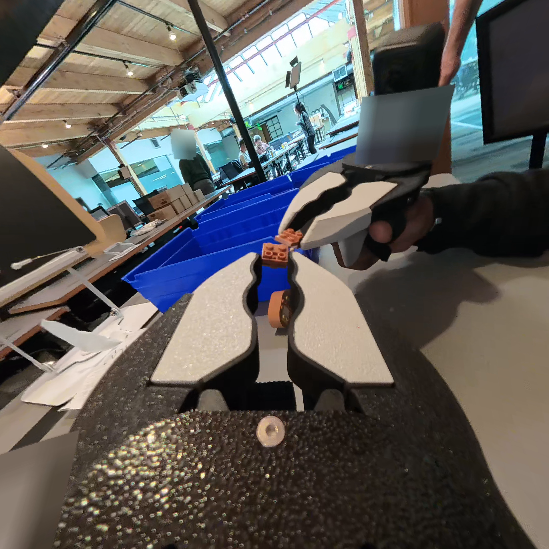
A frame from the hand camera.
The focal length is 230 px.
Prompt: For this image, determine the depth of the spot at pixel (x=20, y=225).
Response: 40.5cm

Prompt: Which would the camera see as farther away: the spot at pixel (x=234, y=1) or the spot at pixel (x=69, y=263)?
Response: the spot at pixel (x=234, y=1)

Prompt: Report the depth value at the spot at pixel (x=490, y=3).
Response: 273.4cm

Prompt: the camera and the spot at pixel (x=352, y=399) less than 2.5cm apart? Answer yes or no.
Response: no

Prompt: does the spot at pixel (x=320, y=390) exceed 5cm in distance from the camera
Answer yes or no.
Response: yes

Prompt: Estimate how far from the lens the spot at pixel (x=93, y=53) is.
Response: 388.2cm

